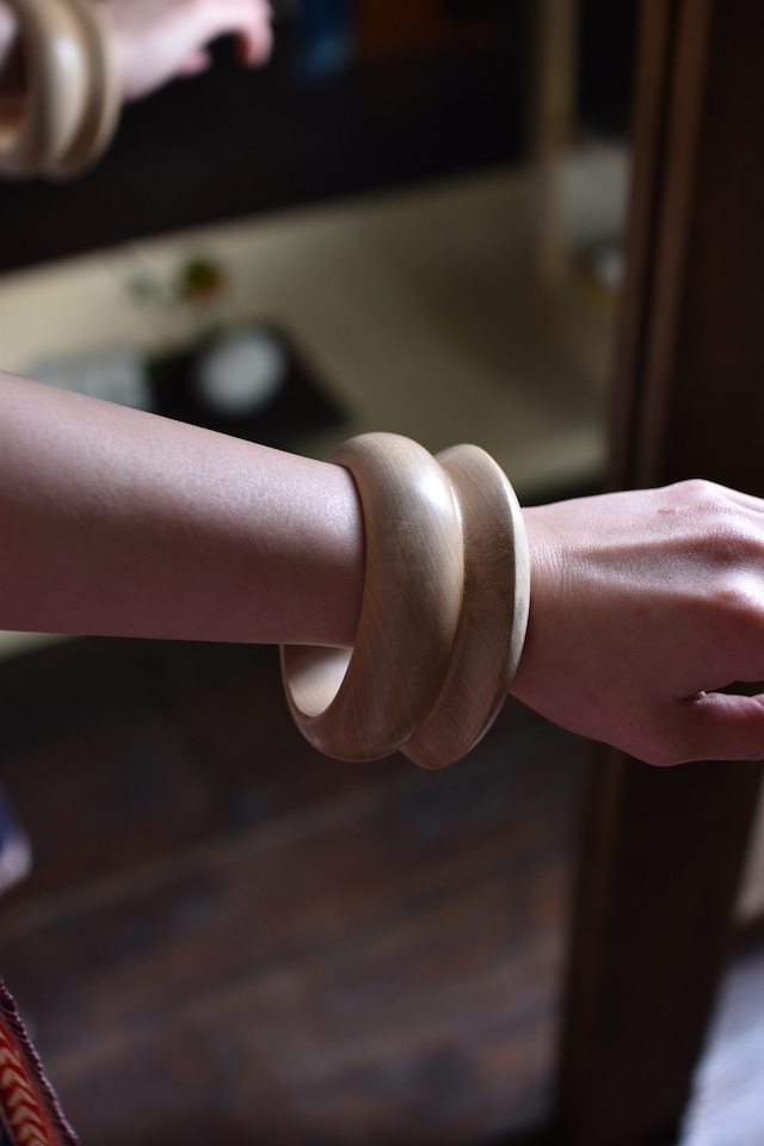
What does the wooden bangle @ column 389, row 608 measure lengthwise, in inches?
I'd put the wooden bangle @ column 389, row 608 at 3.4 in.

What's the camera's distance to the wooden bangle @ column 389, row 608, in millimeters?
Around 461 mm.

